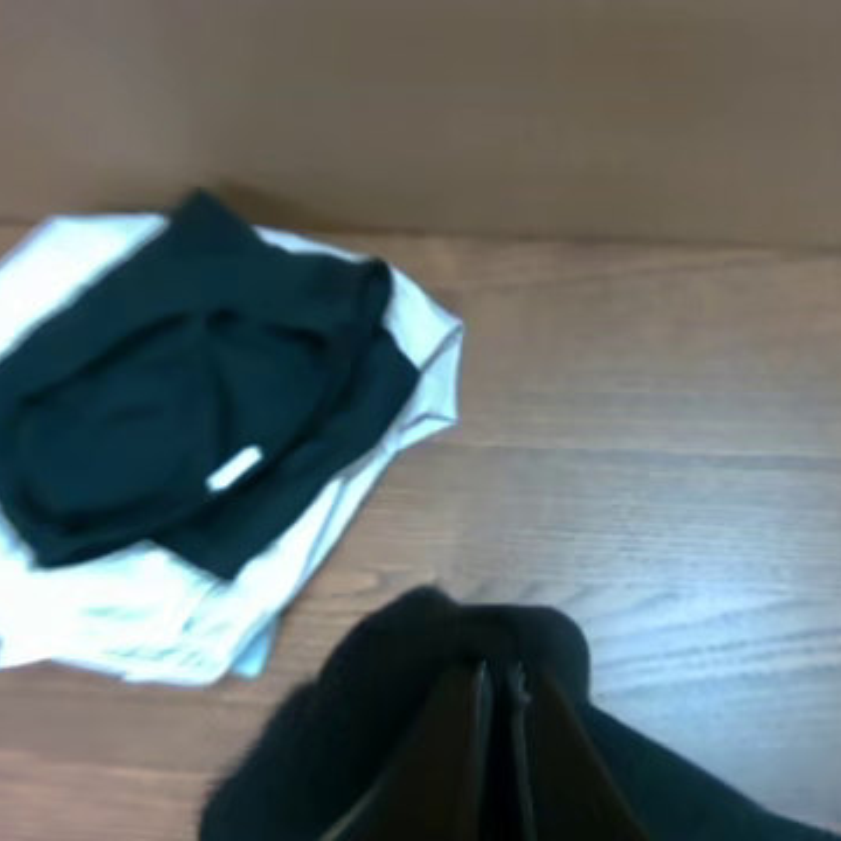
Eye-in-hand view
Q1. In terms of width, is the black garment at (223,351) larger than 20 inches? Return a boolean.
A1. false

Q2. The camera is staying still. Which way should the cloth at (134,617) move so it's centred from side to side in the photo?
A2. right

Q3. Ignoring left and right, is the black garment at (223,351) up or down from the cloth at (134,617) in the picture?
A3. up

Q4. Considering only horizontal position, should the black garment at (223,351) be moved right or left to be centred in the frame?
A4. right

